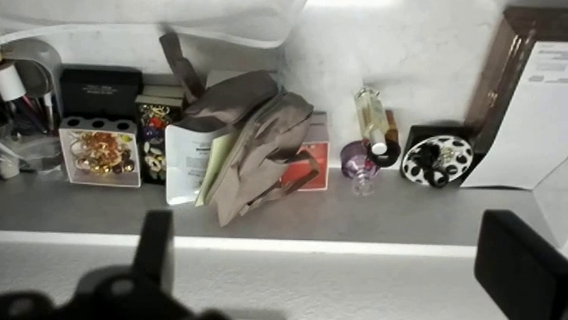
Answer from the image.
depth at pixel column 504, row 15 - 73.4 cm
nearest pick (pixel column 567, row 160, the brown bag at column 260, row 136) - The brown bag at column 260, row 136
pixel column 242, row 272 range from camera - 77.1 cm
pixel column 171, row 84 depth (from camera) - 77.1 cm
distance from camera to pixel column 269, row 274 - 77.4 cm
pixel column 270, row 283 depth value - 76.4 cm
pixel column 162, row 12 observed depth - 71.0 cm
